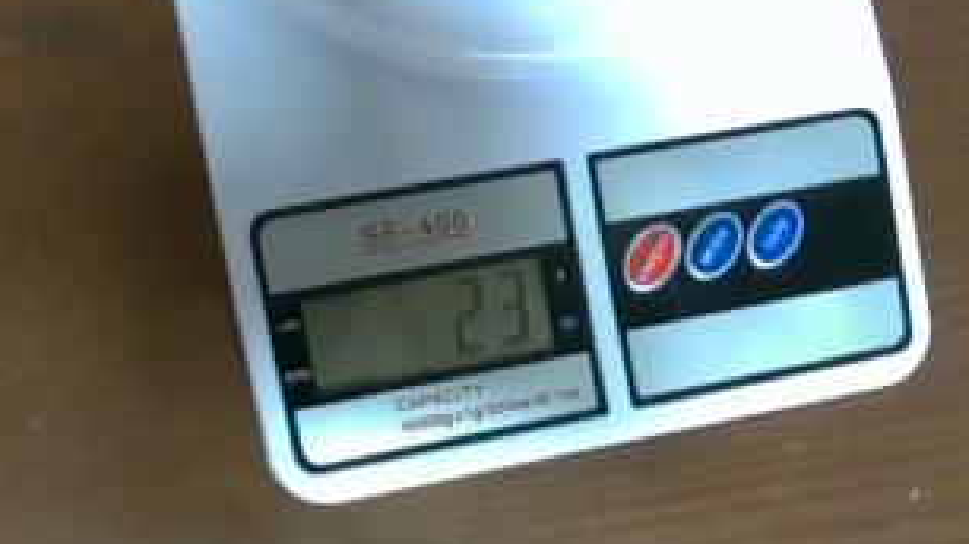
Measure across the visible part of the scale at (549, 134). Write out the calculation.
Physical size ≈ 15.0 cm
Opposite edges: (214, 184), (882, 55)
Apparent size = √((882 − 214)² + (184 − 55)²) = 680 px
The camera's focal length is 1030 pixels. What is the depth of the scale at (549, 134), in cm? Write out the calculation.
Depth = focal length × physical size / apparent size = 1030 × 15.0 / 680 = 22.7 cm
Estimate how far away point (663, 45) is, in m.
0.221
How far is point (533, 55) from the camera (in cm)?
20.9
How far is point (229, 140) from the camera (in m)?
0.211
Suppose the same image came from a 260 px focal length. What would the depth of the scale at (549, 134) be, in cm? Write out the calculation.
Depth = focal length × physical size / apparent size = 260 × 15.0 / 680 = 5.7 cm
